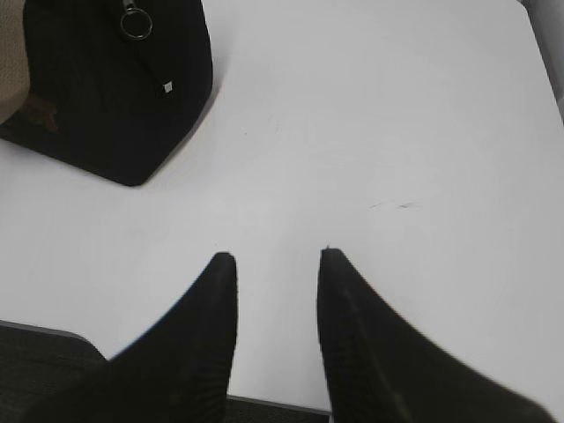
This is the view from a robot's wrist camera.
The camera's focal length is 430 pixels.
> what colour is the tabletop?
white or light grey
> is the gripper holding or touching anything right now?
no, nothing
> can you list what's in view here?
a table, a dark object with a metal ring, and gripper fingers
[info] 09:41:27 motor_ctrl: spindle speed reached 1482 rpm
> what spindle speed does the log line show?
1482 rpm
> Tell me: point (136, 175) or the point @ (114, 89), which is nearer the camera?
The point @ (114, 89) is nearer the lens.
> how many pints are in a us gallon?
8 pints
